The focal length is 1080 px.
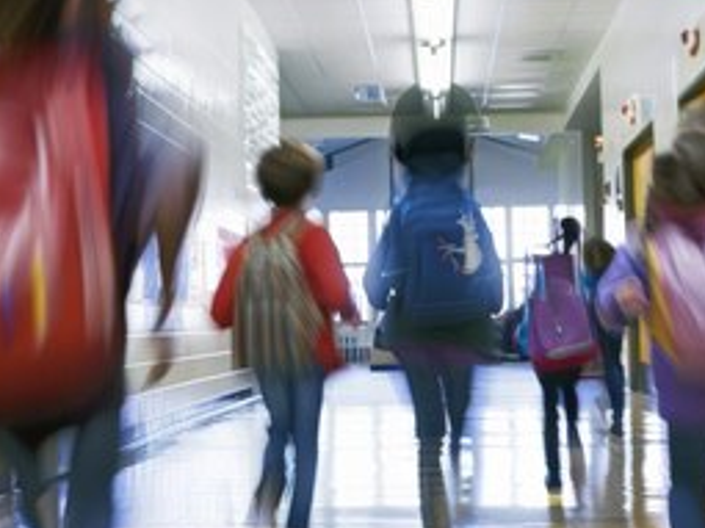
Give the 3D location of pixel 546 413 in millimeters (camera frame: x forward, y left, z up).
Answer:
(4401, -801, -617)

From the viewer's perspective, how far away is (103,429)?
5.07 ft

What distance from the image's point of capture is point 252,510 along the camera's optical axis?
3753 mm

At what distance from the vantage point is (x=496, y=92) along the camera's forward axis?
1396 cm

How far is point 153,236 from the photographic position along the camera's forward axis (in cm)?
161

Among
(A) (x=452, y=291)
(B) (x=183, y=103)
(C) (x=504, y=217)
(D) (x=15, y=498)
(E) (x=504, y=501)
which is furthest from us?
(C) (x=504, y=217)

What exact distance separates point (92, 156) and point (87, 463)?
434mm

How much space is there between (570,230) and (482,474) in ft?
4.56

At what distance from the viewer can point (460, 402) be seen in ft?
8.82

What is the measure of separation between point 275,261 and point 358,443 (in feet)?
11.0

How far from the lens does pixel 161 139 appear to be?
1616 millimetres

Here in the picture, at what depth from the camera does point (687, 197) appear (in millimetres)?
2228

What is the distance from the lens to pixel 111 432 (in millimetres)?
1559

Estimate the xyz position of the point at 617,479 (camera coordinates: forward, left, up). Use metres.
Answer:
(4.63, -1.16, -0.94)

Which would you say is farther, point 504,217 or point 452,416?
point 504,217

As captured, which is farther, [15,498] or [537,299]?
[537,299]

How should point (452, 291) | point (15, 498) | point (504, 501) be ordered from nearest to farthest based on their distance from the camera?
point (15, 498), point (452, 291), point (504, 501)

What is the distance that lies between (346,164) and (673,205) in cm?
1648

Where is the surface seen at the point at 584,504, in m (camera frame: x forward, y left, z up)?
(4.04, -0.88, -0.92)

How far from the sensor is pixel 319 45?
11580 millimetres

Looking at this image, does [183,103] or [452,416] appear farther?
[183,103]

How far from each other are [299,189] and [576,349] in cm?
182

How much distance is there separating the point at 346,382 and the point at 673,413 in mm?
11080
